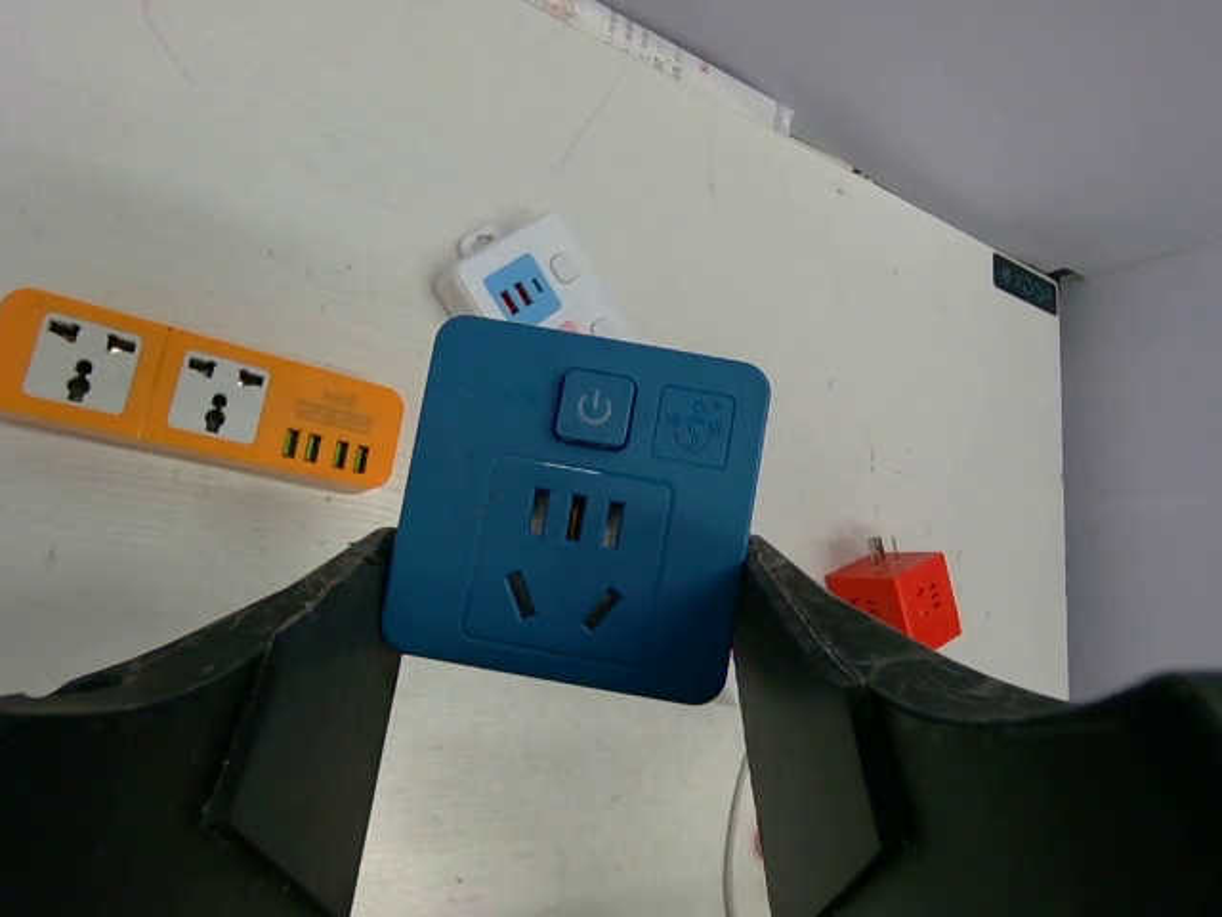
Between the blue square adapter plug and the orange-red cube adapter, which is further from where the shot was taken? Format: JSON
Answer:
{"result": "orange-red cube adapter"}
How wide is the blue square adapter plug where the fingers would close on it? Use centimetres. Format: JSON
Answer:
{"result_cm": 5.9}
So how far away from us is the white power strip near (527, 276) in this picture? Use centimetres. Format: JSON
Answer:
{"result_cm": 40.2}
